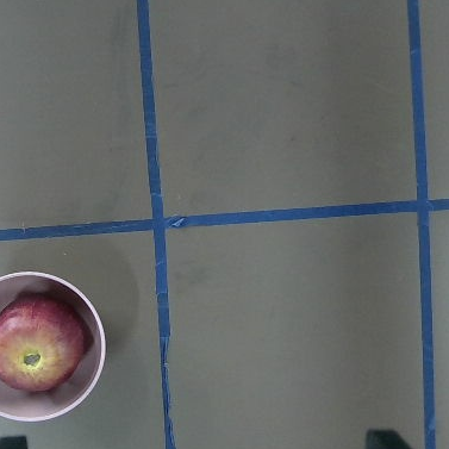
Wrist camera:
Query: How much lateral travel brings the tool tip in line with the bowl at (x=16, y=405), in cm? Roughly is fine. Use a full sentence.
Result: The off-center distance of the bowl at (x=16, y=405) from the gripper centerline is 13 cm to the left.
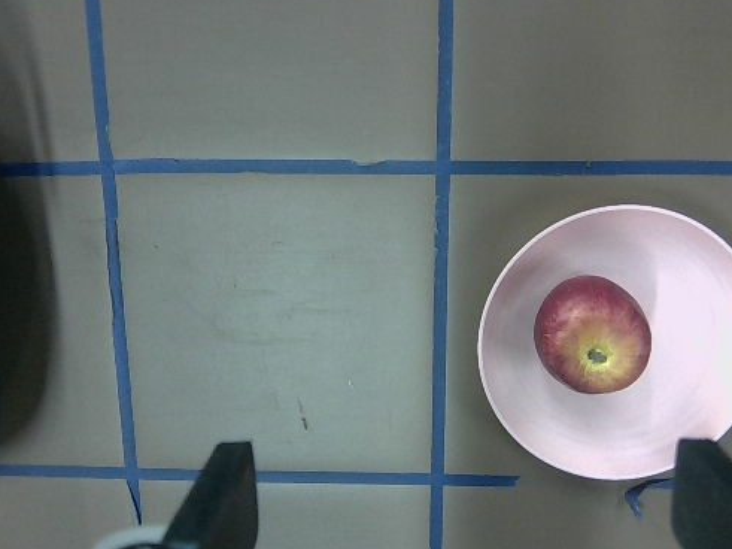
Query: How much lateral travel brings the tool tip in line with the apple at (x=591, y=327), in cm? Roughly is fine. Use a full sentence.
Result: The off-center distance of the apple at (x=591, y=327) from the gripper centerline is 9 cm to the right.
